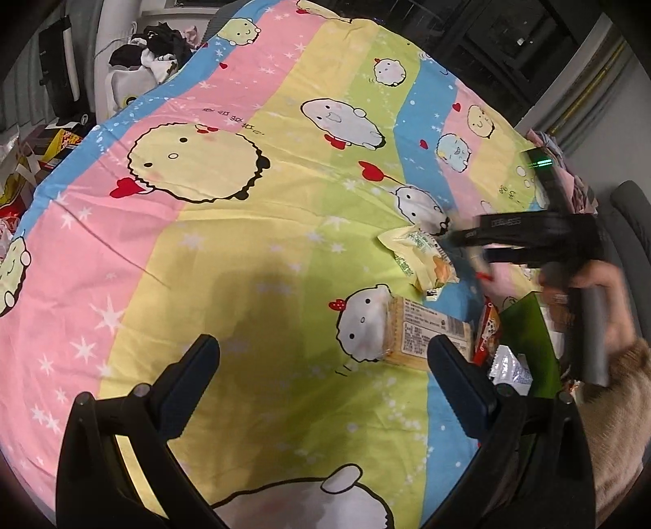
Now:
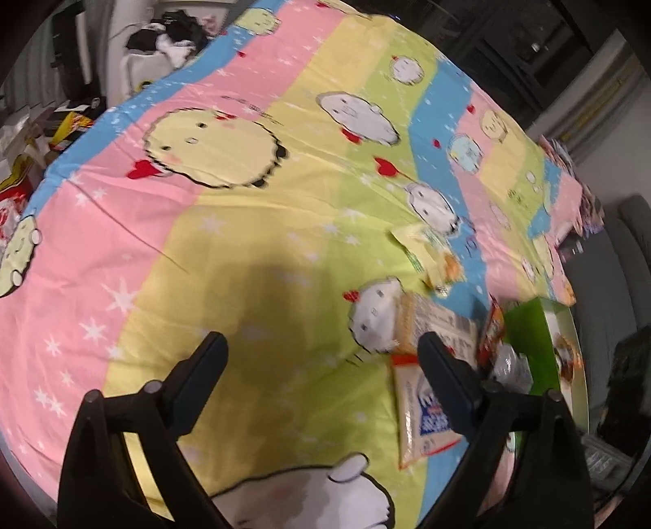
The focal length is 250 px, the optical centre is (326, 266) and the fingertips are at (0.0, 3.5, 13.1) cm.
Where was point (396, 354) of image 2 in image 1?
[387, 362]
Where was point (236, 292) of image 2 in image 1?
[220, 307]
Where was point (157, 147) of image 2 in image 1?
[140, 164]
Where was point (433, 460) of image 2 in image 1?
[433, 468]
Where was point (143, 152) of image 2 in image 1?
[126, 170]
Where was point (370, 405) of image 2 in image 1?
[362, 415]
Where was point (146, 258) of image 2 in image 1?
[130, 276]
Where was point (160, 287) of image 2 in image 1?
[145, 304]
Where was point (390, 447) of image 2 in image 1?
[385, 457]
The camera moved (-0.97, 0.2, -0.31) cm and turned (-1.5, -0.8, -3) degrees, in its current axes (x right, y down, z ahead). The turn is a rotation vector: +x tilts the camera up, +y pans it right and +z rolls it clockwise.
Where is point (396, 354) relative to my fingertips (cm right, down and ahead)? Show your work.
Same point in image 1: (387, 362)
Lens distortion: too large to triangulate
Depth ≈ 17.9 cm
Right of the camera ≈ 5.5 cm
Down from the camera ≈ 6.8 cm
From the fingertips = (right, down, depth) − fingertips = (5.5, 6.8, 17.9) − (0.0, 3.5, 13.1) = (5.5, 3.3, 4.8) cm
Between the fingers? no
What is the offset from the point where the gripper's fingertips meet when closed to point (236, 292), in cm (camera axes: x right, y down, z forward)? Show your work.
Same point in image 1: (220, 307)
Lens distortion: too large to triangulate
Depth ≈ 16.0 cm
Right of the camera ≈ -6.0 cm
Down from the camera ≈ 1.8 cm
From the fingertips = (right, down, depth) − fingertips = (-6.0, 1.8, 16.0) − (0.0, 3.5, 13.1) = (-6.0, -1.7, 2.9) cm
Between the fingers? no
